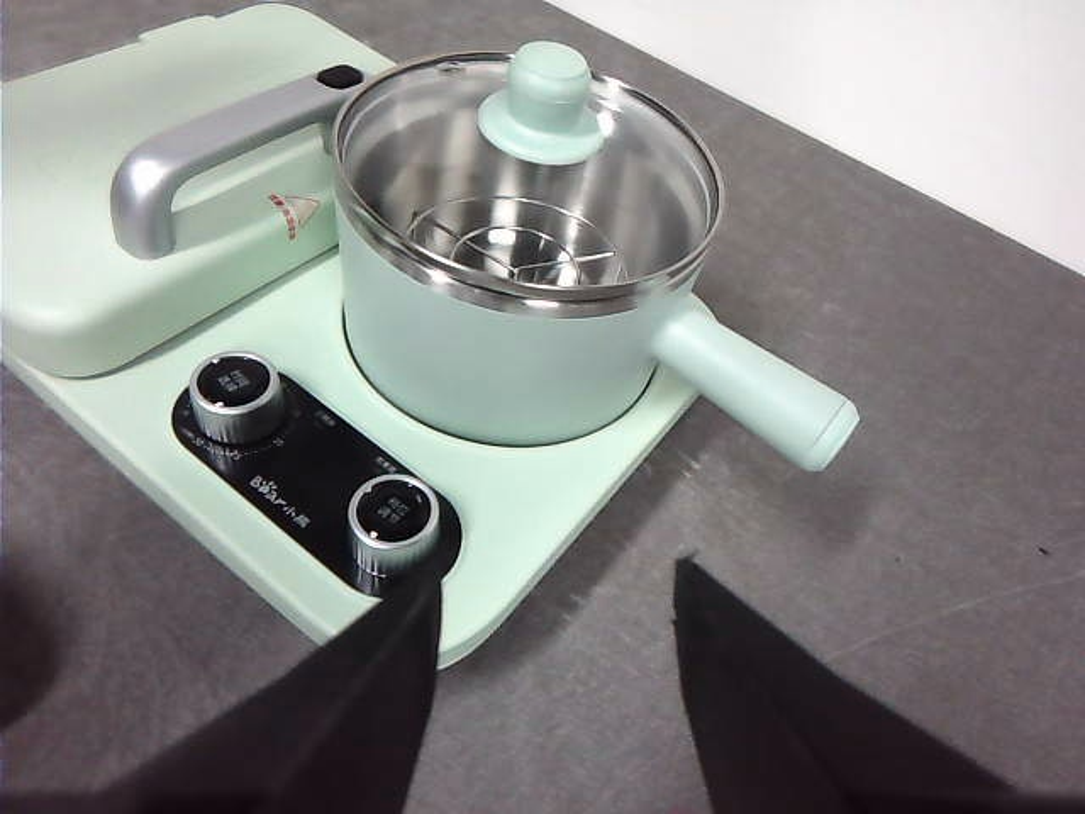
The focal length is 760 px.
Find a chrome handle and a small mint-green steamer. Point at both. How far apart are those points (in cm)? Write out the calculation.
Chrome handle: at (178, 153), depth: about 30.5 cm
Small mint-green steamer: at (529, 207), depth: about 36.6 cm
Gap in the image plane: about 13.7 cm
Depth gap = 36.6 - 30.5 = 6.1 cm
Distance = sqrt(gap in the image plane^2 + depth gap^2) = sqrt(13.7^2 + 6.1^2) = 15.0 cm
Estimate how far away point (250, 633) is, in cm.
31.7
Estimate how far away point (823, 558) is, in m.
0.391
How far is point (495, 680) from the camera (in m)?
0.323
